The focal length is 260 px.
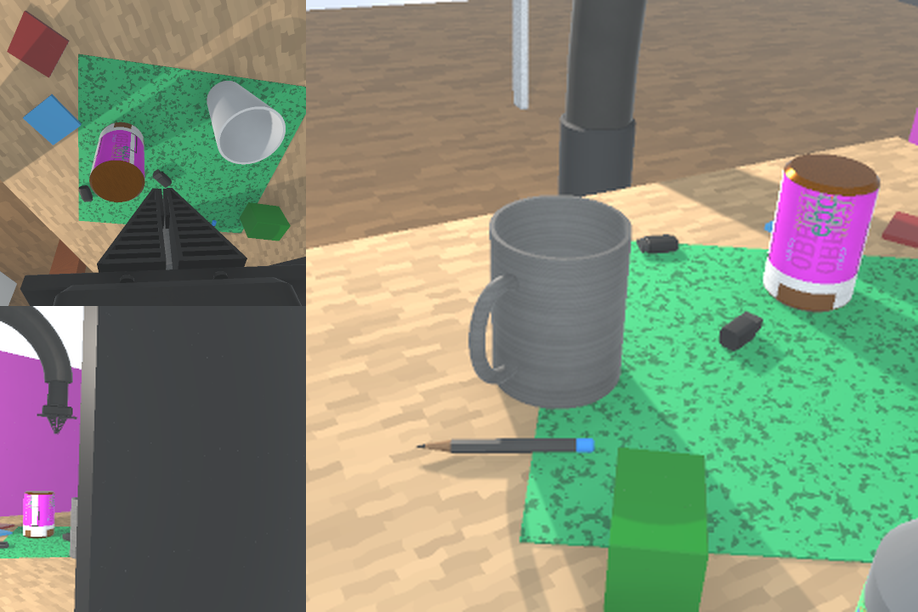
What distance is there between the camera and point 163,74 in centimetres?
37.5

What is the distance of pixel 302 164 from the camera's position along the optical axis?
1.586 ft

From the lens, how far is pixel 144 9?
12.95 inches

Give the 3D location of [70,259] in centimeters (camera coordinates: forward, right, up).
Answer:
(160.8, -51.4, -66.0)

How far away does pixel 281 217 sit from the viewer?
1.691ft

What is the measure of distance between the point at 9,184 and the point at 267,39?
490 mm

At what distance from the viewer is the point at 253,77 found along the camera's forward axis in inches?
15.18

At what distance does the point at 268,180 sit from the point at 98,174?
0.334 m

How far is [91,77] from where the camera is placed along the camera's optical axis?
14.71 inches

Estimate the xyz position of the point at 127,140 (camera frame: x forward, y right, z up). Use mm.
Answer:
(371, -37, 18)

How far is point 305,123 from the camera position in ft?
1.424

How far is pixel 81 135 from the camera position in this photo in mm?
427

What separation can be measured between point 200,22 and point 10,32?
0.814 feet

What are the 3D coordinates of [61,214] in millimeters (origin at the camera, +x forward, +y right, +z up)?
(534, -188, -127)

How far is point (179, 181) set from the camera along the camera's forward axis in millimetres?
493
